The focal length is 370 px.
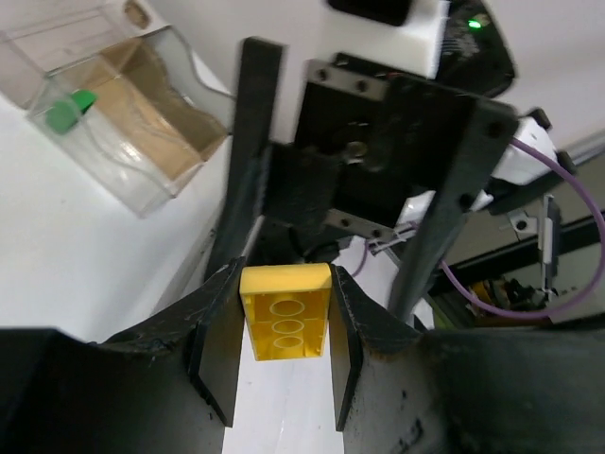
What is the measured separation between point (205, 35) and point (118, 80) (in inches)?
12.71

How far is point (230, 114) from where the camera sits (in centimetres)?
57.6

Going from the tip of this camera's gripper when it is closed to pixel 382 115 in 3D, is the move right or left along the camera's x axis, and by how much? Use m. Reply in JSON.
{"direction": "right", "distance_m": 0.045}

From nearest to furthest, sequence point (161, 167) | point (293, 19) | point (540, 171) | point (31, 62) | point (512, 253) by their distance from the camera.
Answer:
1. point (31, 62)
2. point (540, 171)
3. point (161, 167)
4. point (293, 19)
5. point (512, 253)

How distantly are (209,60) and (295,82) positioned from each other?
6.55 inches

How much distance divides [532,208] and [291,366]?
26.44 inches

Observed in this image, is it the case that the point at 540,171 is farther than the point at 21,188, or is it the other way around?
the point at 540,171

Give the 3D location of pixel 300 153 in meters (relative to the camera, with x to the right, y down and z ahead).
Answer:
(-0.001, -0.042, 0.202)

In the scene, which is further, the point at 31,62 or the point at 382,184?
the point at 31,62

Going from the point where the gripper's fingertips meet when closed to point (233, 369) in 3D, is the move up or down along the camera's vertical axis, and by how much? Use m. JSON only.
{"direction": "down", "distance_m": 0.027}

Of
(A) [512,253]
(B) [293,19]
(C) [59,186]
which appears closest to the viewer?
(C) [59,186]

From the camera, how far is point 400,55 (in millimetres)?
178

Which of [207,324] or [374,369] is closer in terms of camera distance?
[374,369]

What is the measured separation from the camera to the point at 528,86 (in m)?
0.61

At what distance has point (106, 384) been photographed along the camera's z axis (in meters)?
0.05

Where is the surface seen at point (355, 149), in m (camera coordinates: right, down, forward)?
(0.029, -0.044, 0.203)

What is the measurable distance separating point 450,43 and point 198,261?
0.36 m

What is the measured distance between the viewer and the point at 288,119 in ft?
2.43

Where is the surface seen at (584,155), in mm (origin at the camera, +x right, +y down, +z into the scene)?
(487, -129, 633)

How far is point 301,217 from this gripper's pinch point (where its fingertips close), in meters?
0.08

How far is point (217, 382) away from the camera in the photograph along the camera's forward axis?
0.313ft

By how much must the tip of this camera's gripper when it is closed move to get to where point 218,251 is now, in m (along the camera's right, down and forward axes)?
(-0.032, -0.007, 0.018)

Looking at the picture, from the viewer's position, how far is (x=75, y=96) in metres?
0.37

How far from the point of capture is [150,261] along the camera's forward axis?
41.5 cm

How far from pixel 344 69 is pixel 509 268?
3782 mm

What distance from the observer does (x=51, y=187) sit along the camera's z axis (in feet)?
1.19

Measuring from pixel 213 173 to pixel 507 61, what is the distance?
0.43 meters
